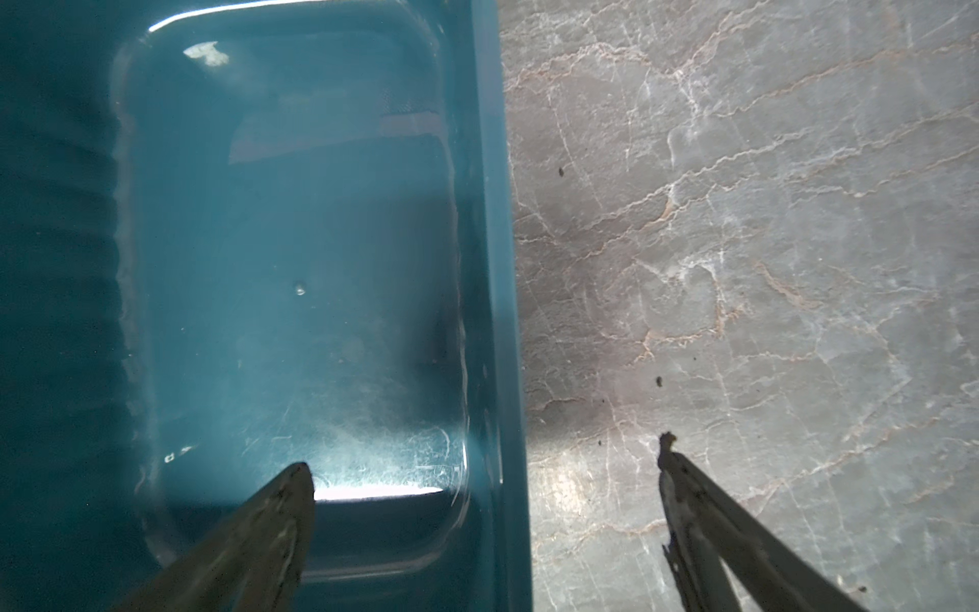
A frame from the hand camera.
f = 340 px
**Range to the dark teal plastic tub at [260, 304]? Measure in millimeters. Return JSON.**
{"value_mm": 143}

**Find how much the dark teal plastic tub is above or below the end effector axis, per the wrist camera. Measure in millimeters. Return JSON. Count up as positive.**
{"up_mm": 22}

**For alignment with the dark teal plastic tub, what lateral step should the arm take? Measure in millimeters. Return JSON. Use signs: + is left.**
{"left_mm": 94}

